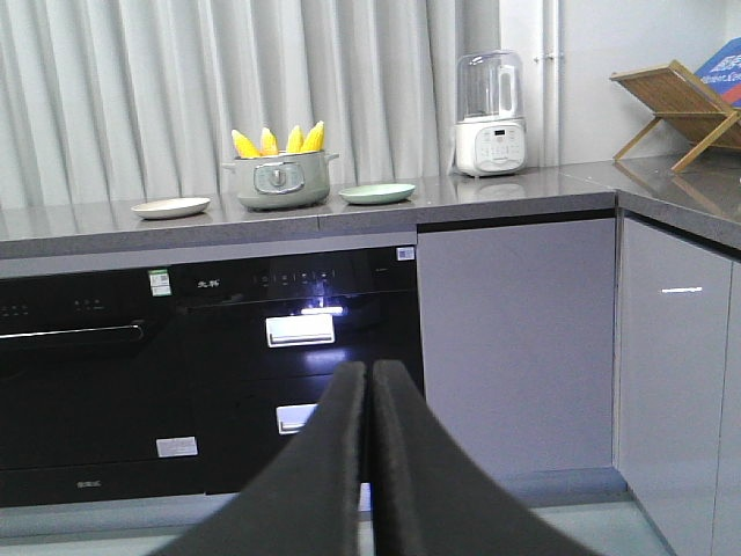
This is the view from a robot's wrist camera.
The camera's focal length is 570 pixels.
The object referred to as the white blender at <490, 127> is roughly 0.36 meters long.
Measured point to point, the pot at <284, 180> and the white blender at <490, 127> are 0.68 meters apart.
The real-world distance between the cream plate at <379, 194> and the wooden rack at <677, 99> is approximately 0.87 meters.
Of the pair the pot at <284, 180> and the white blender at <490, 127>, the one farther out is the white blender.
